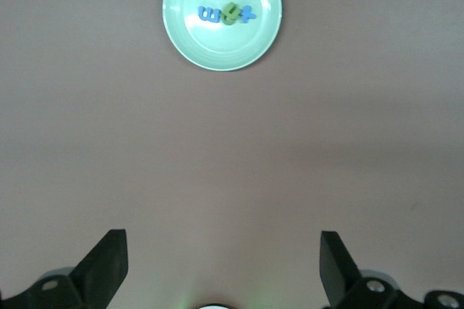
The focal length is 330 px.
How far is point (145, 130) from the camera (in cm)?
62.3
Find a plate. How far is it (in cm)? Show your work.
Pixel: (221, 2)
Edges: (162, 8), (281, 8)
Size in pixels = 281 − 162 = 119 px
Real size ≈ 19.9 cm
Depth = focal length × real size ÷ size in pixels = 330 × 19.9 ÷ 119 = 55.2 cm
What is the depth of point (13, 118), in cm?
62.9
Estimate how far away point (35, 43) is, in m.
0.597
